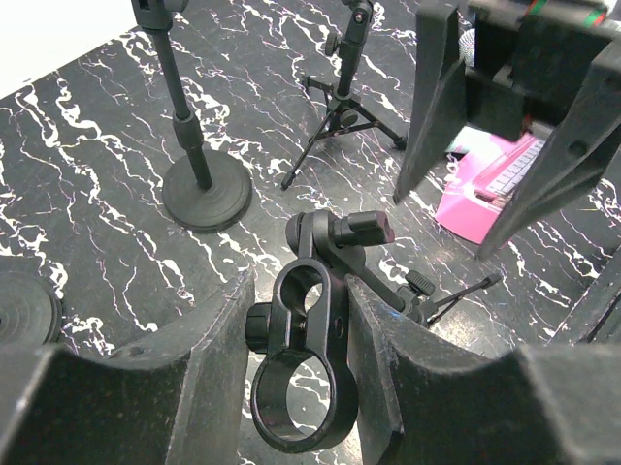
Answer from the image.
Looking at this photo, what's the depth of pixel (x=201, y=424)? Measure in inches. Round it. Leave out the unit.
3
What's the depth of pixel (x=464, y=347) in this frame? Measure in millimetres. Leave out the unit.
432
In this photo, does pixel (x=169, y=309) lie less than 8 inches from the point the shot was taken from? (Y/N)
N
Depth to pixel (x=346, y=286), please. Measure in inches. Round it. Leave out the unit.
5
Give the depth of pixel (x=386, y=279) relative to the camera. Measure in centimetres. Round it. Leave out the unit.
45
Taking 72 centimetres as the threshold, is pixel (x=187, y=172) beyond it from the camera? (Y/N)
N
